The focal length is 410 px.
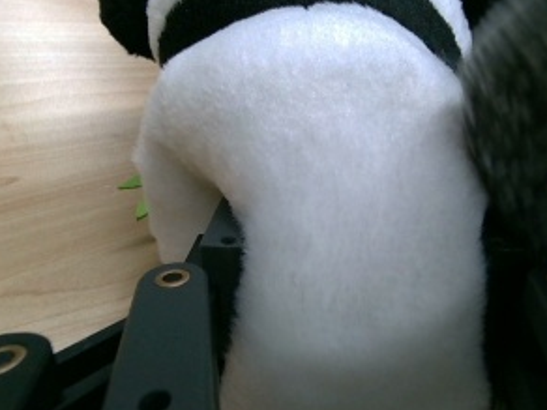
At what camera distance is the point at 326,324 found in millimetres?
72

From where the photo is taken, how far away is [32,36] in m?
0.275

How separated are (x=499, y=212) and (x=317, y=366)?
0.047 metres

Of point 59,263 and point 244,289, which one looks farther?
point 59,263

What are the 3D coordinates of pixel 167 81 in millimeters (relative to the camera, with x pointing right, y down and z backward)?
(-23, -27, -90)

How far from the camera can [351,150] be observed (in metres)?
0.076

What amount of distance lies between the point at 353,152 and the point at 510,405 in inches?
2.19

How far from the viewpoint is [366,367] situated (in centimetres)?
7.2

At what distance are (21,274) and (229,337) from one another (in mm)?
141

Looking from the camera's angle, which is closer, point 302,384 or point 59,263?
point 302,384

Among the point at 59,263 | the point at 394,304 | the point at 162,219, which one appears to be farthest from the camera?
the point at 59,263

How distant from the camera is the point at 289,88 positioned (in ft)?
0.261

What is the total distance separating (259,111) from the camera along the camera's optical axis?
0.263 ft

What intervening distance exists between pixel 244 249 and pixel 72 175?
173 millimetres

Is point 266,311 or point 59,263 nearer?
point 266,311

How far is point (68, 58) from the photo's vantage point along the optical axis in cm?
27.3

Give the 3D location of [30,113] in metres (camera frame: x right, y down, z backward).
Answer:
(-0.135, -0.051, -0.236)

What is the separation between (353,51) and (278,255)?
0.140 feet

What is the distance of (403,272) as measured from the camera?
0.237 feet

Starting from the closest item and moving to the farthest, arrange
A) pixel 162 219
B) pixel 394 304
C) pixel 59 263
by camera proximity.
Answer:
pixel 394 304, pixel 162 219, pixel 59 263

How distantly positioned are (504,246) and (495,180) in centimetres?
1.3

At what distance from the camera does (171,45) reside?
108 millimetres

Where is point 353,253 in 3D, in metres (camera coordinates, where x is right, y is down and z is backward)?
(0.015, 0.009, -0.073)
